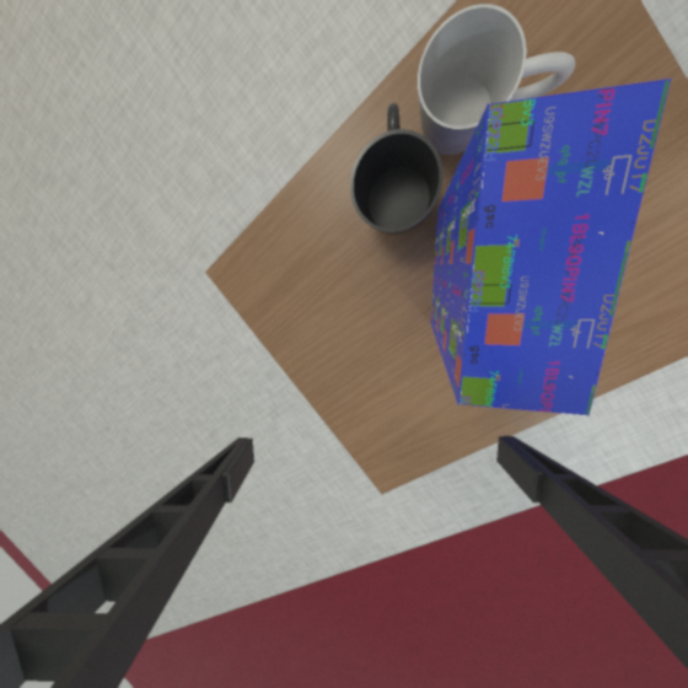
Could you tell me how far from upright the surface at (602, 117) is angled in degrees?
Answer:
90
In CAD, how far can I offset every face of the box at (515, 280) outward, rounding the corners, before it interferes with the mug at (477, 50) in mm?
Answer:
44
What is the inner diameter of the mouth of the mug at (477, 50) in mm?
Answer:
70
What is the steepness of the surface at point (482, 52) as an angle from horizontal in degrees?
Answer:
85
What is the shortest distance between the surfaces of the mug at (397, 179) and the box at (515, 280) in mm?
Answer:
4
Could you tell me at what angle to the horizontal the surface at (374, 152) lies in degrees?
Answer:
88
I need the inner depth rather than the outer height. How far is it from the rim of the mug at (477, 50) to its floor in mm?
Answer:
65
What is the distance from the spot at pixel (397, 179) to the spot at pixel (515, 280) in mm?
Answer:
226
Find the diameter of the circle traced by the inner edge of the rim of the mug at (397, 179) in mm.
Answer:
70
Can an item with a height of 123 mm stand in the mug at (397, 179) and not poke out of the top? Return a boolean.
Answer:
False
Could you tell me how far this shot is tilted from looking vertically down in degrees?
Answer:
20
